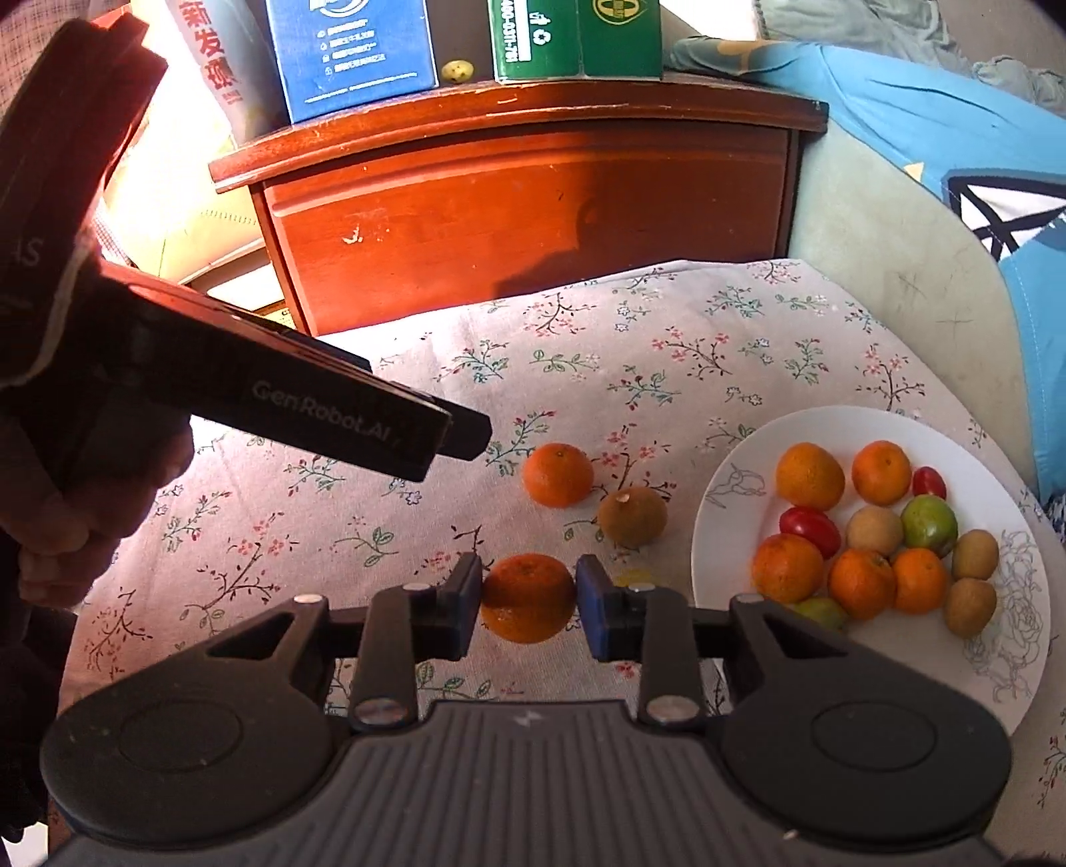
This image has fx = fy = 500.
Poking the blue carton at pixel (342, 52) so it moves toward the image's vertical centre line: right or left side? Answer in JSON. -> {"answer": "left"}
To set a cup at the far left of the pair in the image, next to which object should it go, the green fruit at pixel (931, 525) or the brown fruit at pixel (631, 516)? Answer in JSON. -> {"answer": "the brown fruit"}
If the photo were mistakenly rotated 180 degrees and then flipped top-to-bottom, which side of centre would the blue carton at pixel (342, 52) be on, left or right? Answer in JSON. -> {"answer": "right"}
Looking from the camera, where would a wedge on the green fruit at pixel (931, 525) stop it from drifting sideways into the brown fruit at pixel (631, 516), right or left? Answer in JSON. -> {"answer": "left"}
